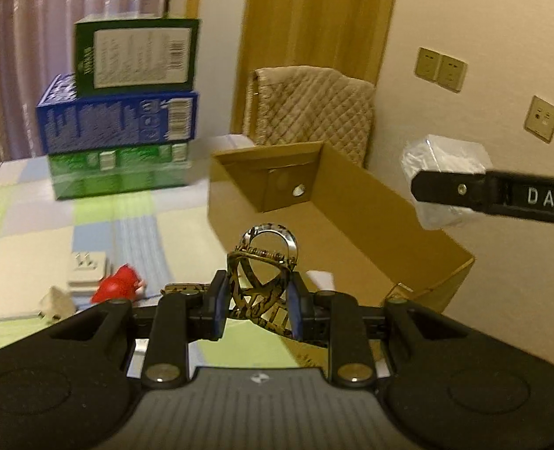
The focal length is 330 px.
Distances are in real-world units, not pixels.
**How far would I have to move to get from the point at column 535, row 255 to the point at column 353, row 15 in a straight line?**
32.6 inches

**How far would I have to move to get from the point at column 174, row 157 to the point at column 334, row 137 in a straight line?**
20.7 inches

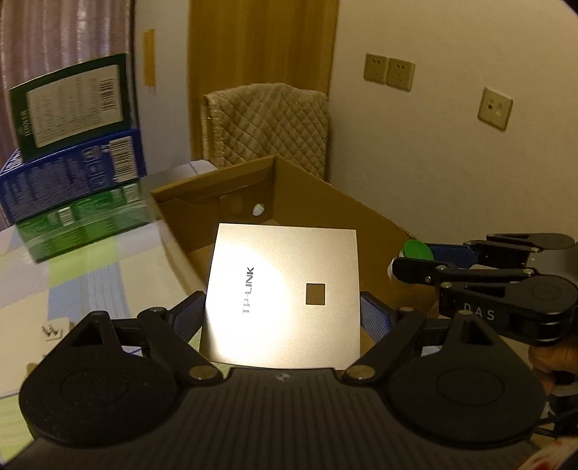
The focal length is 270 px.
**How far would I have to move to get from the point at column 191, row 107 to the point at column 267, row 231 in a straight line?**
22.9 inches

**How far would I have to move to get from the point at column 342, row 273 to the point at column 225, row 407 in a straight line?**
4.4 inches

